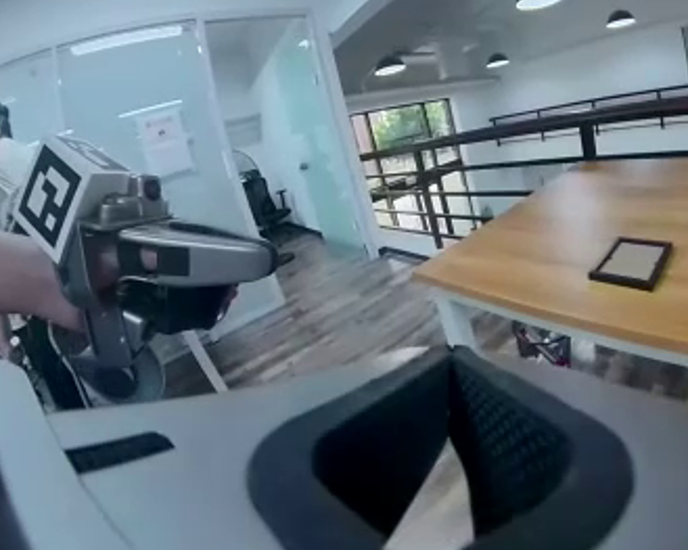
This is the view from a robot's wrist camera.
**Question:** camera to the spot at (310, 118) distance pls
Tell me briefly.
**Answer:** It's 286 centimeters away.

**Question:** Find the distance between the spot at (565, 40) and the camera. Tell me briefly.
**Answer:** Somewhere near 359 centimeters.

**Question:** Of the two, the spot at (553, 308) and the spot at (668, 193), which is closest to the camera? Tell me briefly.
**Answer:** The spot at (553, 308), it seems.

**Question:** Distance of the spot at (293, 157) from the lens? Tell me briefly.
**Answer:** Close to 360 centimeters.

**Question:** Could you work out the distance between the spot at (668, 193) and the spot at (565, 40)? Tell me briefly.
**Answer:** My estimate is 576 centimeters.

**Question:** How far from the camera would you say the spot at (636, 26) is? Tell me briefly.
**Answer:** Approximately 255 centimeters.

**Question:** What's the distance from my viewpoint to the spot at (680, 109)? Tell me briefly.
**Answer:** Approximately 61 centimeters.

